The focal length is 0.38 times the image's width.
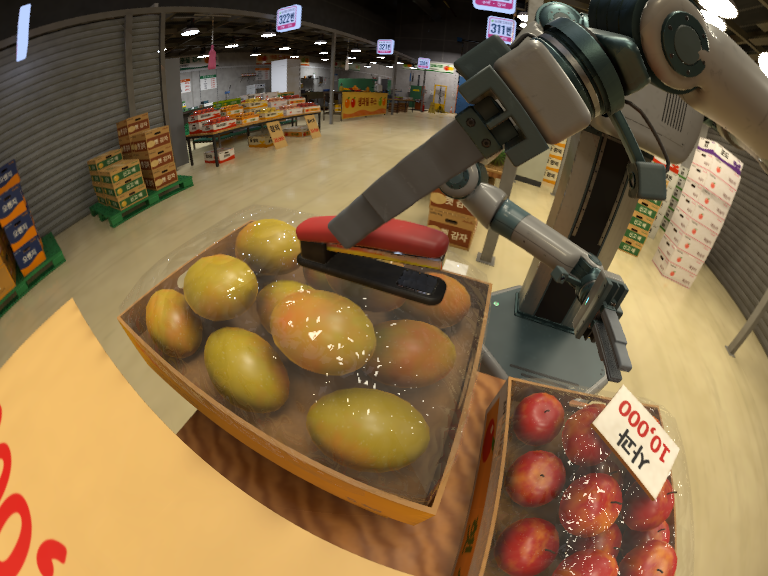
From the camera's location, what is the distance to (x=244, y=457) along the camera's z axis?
373 millimetres

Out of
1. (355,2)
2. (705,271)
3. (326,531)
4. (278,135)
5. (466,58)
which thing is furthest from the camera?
(355,2)

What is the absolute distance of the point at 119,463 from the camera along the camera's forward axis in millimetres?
71

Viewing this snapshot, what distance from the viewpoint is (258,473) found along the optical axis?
356 mm

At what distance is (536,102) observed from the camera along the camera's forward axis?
0.313 feet

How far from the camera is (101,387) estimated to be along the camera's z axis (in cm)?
9.6

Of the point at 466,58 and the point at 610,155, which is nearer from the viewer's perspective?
the point at 466,58

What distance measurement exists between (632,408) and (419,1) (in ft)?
56.348

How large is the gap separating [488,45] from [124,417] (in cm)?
27.6

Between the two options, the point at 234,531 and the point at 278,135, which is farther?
the point at 278,135

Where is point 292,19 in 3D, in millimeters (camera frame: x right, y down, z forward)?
(-1618, -4748, 3375)

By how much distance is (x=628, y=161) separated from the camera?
0.533 m

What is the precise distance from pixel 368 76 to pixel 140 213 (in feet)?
52.384

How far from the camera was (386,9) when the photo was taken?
11.809 metres

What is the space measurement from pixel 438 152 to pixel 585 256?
50.6 cm

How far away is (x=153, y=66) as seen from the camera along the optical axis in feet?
7.177

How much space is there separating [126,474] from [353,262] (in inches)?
9.63

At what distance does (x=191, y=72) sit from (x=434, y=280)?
365.64 inches

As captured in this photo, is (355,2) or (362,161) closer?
(362,161)

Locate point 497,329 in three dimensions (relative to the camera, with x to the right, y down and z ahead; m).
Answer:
(0.377, 0.138, 0.907)

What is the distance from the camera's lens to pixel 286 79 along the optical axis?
6.243 metres

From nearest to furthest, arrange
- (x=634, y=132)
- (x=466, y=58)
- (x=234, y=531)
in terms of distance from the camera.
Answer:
(x=234, y=531), (x=466, y=58), (x=634, y=132)

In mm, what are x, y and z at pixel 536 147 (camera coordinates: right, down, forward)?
(69, -63, 108)
